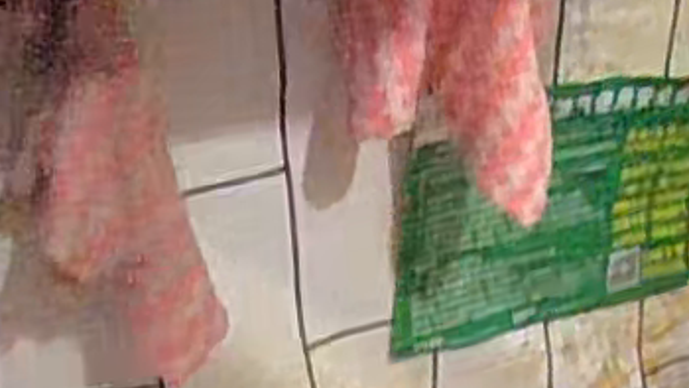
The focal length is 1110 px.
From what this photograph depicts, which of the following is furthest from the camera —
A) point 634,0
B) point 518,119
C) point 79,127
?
point 634,0

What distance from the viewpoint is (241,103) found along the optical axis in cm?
49.7

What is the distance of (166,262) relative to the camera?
442 millimetres

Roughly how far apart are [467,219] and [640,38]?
0.431ft

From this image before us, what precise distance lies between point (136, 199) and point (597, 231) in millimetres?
290

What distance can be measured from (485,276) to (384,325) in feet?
0.206

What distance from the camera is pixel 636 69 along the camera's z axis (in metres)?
0.580

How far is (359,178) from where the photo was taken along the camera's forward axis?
0.534 m

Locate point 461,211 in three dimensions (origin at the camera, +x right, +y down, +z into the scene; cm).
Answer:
(6.0, 0.9, 57.0)

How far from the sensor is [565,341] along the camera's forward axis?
0.636 m

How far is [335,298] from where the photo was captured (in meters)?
0.556

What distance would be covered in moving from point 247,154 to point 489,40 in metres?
0.122

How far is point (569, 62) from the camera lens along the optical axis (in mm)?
562

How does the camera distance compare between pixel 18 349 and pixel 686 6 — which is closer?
pixel 18 349

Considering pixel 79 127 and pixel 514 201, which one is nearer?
pixel 79 127

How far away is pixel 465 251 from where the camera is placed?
58.3 cm

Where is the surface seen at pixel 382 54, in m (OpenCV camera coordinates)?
(0.016, -0.058, 0.461)

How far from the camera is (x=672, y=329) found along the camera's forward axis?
0.678 meters

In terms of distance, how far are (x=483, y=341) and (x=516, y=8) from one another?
0.730 ft

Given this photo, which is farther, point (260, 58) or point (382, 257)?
point (382, 257)

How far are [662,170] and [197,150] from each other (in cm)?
27.4

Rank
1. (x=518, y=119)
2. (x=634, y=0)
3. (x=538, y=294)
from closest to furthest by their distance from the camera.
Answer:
(x=518, y=119), (x=634, y=0), (x=538, y=294)

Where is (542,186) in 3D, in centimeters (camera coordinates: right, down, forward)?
(8.5, -0.3, 47.5)
